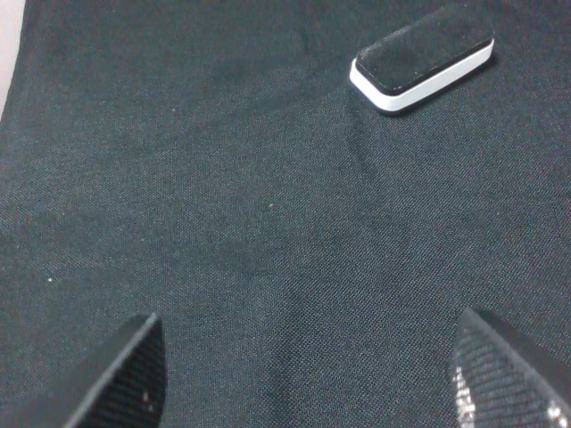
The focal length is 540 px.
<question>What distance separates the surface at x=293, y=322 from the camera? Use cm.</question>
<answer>about 36.1cm</answer>
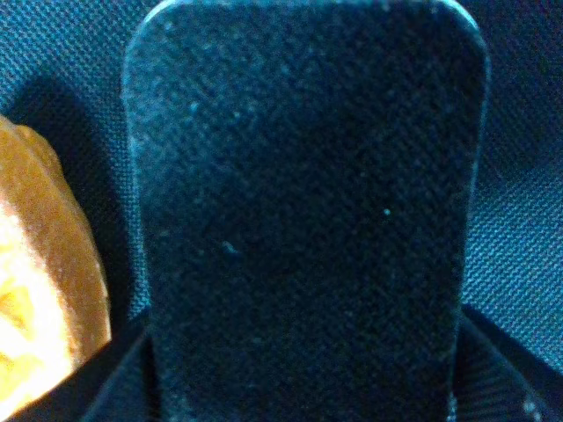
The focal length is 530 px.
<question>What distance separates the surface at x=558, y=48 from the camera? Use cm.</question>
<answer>about 14.5cm</answer>
